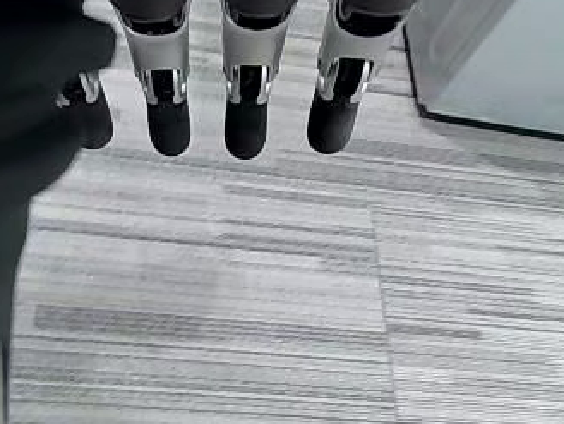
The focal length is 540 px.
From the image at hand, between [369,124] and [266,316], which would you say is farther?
[369,124]

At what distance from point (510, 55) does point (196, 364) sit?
21.84 inches

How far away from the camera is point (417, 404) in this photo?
2.103ft

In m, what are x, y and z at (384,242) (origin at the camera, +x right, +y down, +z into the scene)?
(0.134, 0.042, 0.747)

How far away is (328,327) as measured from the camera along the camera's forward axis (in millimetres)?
661

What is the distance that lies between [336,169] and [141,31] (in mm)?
666

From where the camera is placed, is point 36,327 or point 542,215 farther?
point 542,215

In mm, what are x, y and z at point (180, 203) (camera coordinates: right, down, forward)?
(-133, -12, 698)

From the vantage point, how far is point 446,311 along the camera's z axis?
71.7 cm

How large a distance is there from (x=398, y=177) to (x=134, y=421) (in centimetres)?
49.5

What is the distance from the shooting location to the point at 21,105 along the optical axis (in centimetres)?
5.3

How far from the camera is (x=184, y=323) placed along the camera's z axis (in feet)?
2.020

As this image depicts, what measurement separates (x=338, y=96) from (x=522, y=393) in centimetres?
63.8

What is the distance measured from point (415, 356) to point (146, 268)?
343mm

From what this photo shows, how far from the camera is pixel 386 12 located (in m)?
0.114

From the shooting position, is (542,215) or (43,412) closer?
(43,412)

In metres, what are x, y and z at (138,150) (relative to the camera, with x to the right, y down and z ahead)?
(-0.197, -0.085, 0.726)

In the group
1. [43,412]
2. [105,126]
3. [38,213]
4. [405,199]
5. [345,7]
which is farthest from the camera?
[405,199]

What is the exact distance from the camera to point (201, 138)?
0.761 metres

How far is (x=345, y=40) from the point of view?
140 millimetres

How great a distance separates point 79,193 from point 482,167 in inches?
23.00

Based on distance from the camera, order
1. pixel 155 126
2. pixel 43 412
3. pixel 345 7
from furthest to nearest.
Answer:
pixel 43 412 → pixel 155 126 → pixel 345 7

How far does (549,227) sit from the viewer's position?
0.835 metres
